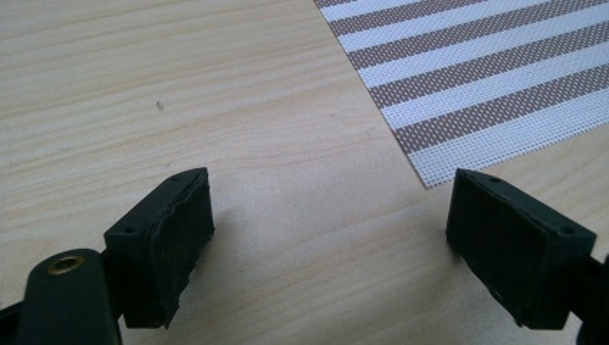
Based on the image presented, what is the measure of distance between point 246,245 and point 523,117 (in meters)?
0.119

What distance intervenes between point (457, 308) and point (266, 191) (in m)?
0.070

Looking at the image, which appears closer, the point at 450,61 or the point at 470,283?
the point at 470,283

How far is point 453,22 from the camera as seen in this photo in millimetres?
152

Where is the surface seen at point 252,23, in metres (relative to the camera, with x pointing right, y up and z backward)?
(-0.026, 0.073, -0.151)

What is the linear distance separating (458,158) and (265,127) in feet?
0.244

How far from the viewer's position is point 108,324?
4.7 centimetres

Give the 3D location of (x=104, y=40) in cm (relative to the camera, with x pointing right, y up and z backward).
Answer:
(-9.4, 6.2, -14.5)

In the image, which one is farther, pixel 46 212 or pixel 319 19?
pixel 319 19

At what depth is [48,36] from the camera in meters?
0.147

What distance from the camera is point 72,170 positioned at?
0.114 m

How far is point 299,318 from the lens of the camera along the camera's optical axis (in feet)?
0.298

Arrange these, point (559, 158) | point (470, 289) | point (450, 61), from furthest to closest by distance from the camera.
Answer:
1. point (450, 61)
2. point (559, 158)
3. point (470, 289)

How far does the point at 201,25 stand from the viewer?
0.151m

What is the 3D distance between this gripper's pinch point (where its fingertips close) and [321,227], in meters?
0.015

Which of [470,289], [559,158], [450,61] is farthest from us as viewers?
[450,61]

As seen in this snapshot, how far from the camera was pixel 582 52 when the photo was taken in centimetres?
14.2

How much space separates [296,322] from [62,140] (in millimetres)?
111

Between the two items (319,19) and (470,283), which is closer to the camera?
(470,283)

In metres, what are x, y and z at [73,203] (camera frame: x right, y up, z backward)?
(-0.080, -0.011, -0.107)

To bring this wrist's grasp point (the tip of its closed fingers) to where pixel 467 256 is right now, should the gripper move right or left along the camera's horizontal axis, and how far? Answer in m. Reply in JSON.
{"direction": "right", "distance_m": 0.034}

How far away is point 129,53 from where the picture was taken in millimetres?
141

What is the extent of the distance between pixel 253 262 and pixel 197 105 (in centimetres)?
6.9

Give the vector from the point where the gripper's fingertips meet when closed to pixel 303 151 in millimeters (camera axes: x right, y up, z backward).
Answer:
(-10, 15, -4)

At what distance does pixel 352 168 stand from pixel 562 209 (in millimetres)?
73

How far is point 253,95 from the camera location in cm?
13.0

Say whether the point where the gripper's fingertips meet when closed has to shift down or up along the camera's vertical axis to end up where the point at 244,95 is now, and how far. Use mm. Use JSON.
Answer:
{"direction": "up", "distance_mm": 40}
